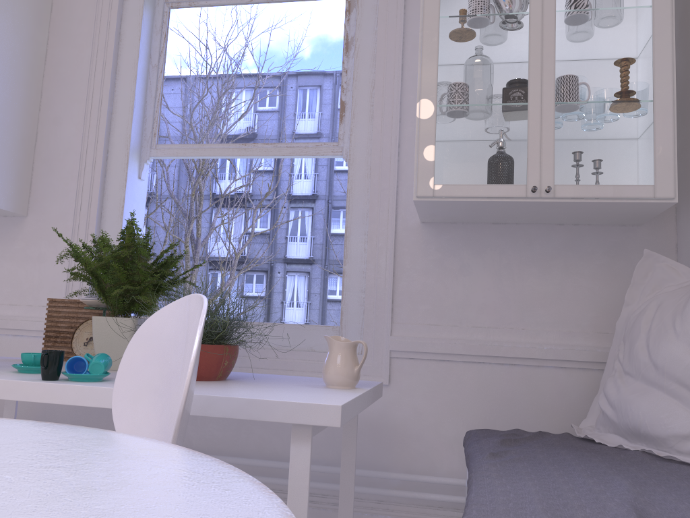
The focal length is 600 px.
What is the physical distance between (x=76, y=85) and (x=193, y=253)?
5.96 feet

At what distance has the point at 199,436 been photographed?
8.06 ft

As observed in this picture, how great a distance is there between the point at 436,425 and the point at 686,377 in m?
0.92

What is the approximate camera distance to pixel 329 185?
600 cm

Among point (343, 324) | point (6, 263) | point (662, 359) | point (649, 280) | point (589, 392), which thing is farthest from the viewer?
point (6, 263)

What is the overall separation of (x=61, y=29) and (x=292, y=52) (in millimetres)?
1116

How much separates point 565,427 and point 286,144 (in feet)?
5.39

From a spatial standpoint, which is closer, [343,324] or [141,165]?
[343,324]

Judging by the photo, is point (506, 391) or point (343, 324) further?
point (343, 324)

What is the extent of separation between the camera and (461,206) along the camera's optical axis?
2078 mm

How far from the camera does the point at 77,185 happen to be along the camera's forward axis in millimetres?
2694

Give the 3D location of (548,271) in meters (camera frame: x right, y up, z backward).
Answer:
(0.78, -0.05, -2.28)

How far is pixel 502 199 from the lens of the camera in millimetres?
1965

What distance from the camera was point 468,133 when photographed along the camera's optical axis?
2.00m

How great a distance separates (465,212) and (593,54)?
26.0 inches

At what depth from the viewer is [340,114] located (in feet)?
8.75

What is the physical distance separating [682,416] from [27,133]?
2.80 m

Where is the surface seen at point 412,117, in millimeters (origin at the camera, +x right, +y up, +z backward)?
(278, 583, -2457)

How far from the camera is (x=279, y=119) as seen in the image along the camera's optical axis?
2729 millimetres

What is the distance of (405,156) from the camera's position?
2.44m

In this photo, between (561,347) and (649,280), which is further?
(561,347)

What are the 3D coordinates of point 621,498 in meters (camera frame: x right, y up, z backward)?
(0.54, -0.46, -1.16)

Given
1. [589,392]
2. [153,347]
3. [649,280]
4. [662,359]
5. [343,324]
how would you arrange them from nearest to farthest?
[153,347], [662,359], [649,280], [589,392], [343,324]
